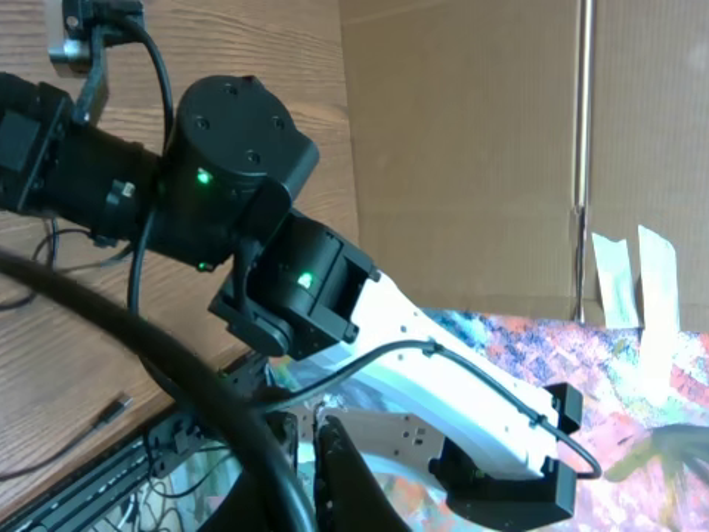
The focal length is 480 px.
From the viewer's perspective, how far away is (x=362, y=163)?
3.396 ft

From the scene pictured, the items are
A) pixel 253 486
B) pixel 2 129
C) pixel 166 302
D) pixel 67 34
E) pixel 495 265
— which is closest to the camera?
pixel 253 486

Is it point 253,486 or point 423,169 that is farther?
point 423,169

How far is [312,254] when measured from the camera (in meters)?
0.282

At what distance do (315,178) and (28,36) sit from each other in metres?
0.534

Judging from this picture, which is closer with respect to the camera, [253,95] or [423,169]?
[253,95]

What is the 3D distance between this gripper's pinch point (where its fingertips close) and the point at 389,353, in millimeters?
214

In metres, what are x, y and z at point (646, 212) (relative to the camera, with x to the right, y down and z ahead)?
(0.492, -0.091, 0.850)

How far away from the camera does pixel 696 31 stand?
0.760 m

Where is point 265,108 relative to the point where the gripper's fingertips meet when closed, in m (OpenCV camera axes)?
(-0.035, -0.110, 0.136)

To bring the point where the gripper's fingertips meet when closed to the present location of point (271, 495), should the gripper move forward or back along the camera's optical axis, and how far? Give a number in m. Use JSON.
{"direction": "back", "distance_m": 0.033}

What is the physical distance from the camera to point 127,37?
10.14 inches

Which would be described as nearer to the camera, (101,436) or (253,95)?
(253,95)

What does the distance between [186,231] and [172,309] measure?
1.226 ft

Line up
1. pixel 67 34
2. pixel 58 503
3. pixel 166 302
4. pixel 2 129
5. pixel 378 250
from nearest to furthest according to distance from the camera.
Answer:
pixel 2 129 < pixel 67 34 < pixel 58 503 < pixel 166 302 < pixel 378 250

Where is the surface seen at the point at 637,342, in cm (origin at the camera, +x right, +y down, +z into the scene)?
(52.0, 14.0, 92.5)

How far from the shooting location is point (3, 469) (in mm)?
416

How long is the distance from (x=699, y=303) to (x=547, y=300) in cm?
23.5

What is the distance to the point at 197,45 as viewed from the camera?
61.8 cm

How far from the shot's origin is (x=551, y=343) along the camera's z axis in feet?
3.259

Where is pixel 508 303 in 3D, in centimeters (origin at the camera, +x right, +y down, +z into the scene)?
(30.9, 7.6, 99.5)

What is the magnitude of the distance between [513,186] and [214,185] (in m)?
0.799

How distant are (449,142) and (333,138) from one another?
228mm

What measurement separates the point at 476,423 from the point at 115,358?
40.1 cm

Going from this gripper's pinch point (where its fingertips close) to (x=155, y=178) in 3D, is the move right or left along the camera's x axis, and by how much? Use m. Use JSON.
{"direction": "left", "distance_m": 0.098}

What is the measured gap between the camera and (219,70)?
0.658 metres

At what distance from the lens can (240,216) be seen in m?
0.248
